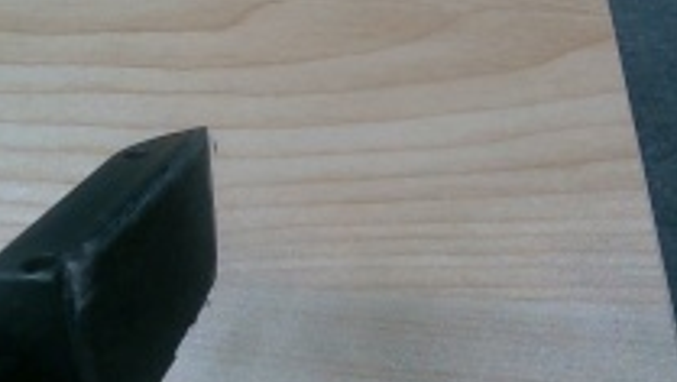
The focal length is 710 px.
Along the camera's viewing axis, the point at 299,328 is 0.131 m out.
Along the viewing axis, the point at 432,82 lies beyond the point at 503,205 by 0.024 m.
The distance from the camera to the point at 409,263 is 0.139 m.
